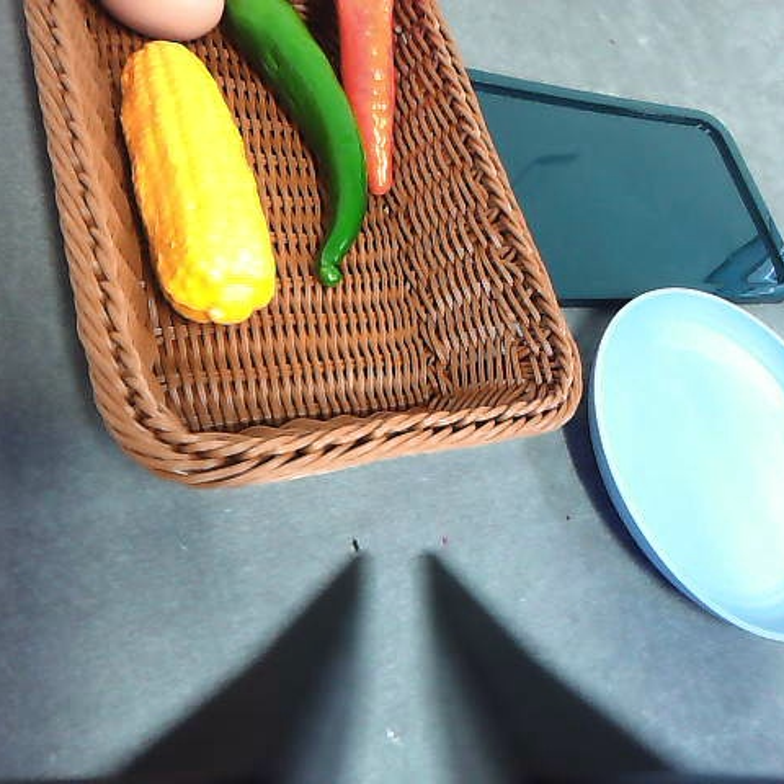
If I slice the image with a vertical cut through the gripper, which piece, left or right, would contain the green pepper at (304,98)?
left
Pulling a string tight with the red-orange carrot at (369,84) as the anchor and the yellow-orange corn at (196,182) as the far end, which way does it stretch in the image, right or left?
left
If the image were flipped left-to-right, on which side of the red-orange carrot at (369,84) would the yellow-orange corn at (196,182) be, left or right?
right
